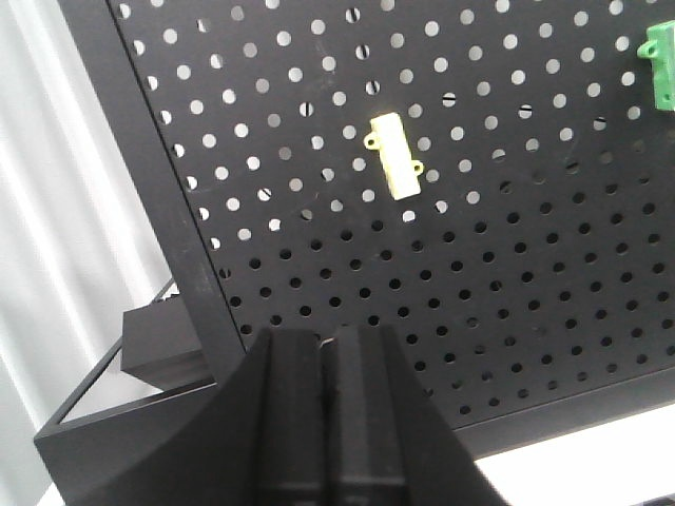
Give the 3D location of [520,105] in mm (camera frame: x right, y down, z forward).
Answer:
(88, -57, 238)

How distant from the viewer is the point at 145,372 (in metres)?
0.32

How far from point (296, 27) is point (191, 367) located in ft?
0.68

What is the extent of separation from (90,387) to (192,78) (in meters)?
0.25

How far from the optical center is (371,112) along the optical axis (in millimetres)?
238

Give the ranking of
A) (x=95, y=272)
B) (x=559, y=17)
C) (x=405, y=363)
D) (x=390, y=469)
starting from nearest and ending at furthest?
1. (x=390, y=469)
2. (x=405, y=363)
3. (x=559, y=17)
4. (x=95, y=272)

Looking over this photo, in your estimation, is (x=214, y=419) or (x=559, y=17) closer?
(x=214, y=419)

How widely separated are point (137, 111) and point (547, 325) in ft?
0.73

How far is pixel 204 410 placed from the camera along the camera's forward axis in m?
0.08

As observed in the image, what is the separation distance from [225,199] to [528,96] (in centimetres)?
14.7

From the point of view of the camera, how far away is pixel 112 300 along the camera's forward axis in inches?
40.69

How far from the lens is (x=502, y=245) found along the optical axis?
25.4 cm

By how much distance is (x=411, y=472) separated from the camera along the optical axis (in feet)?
0.22

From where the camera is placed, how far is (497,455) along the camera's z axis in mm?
283

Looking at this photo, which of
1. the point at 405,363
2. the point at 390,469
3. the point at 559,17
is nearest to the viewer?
the point at 390,469

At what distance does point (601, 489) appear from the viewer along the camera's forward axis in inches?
10.13

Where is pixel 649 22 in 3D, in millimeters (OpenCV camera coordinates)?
(142, -92, 230)

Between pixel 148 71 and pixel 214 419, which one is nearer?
pixel 214 419

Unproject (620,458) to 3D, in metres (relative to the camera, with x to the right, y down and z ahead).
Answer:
(0.149, 0.115, 0.264)

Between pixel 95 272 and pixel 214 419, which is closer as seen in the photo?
pixel 214 419

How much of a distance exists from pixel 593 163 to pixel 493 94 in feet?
0.19

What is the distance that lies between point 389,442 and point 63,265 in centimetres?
103.6

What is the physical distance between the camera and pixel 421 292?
260mm
